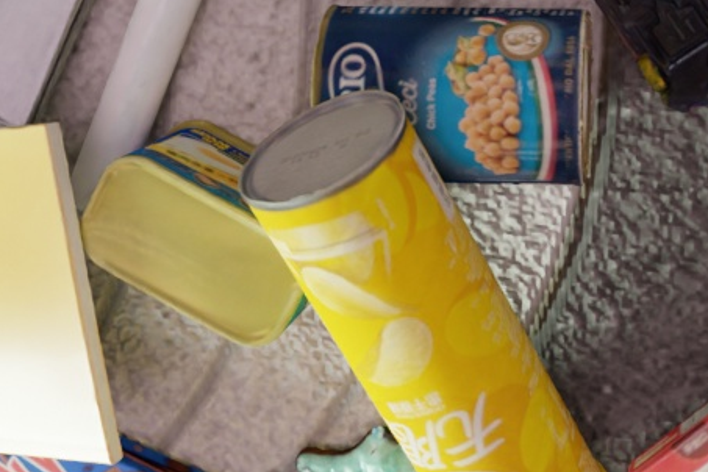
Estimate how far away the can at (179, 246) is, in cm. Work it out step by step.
Opposite edges: (95, 189), (306, 307)
Physical span ≈ 10.4 cm
Apparent span = √((306 - 95)² + (307 - 189)²) = 242 px
Focal length ≈ 1430 px
Depth = focal length × physical span / apparent span = 1430 × 10.4 / 242 = 61.5 cm
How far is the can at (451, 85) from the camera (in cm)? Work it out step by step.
Opposite edges: (312, 92), (588, 97)
Physical span ≈ 11.5 cm
Apparent span = √((588 - 312)² + (97 - 92)²) = 276 px
Depth = focal length × physical span / apparent span = 1430 × 11.5 / 276 = 59.6 cm
